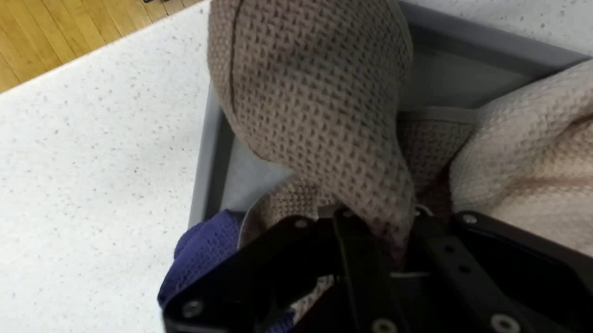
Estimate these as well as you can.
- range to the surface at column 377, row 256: 0.093 meters.
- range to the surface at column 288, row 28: 0.129 meters.
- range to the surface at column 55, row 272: 0.323 meters.
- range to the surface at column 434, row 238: 0.104 meters.
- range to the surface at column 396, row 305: 0.075 meters.
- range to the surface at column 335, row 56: 0.128 meters.
